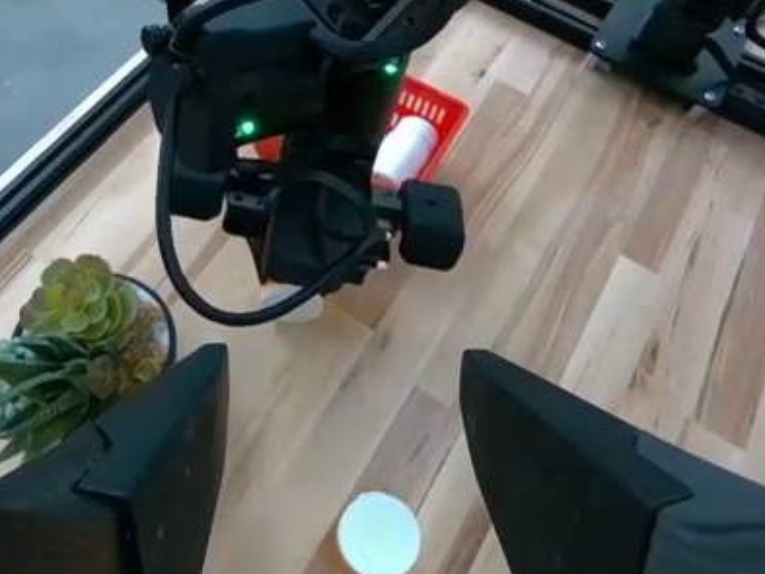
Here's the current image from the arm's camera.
Q: Estimate how much forward motion is left before the fingertips draw level with the basket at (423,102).
A: 43.3 centimetres.
Q: How far forward must the end effector still travel before its fingertips draw even with the white cap at (376,532)?
A: 17.8 centimetres.
Q: Before grasping, in my camera's picture, do I need to go up or down to point straight at the basket?
A: Up.
Q: What's the image-vertical offset of the white cap at (376,532) from the gripper's line in the wrist camera?
A: Down: 19.5 centimetres.
